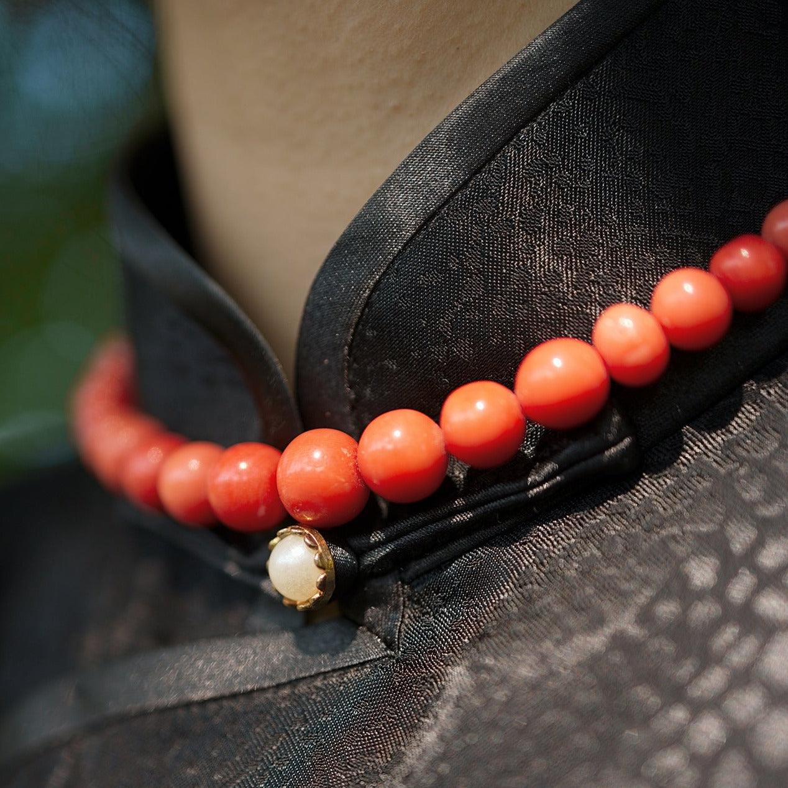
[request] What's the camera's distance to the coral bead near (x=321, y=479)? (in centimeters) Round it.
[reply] 14cm
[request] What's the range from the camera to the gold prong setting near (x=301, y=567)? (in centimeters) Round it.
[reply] 14cm
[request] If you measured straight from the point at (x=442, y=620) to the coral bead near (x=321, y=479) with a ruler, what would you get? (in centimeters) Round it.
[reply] 2cm
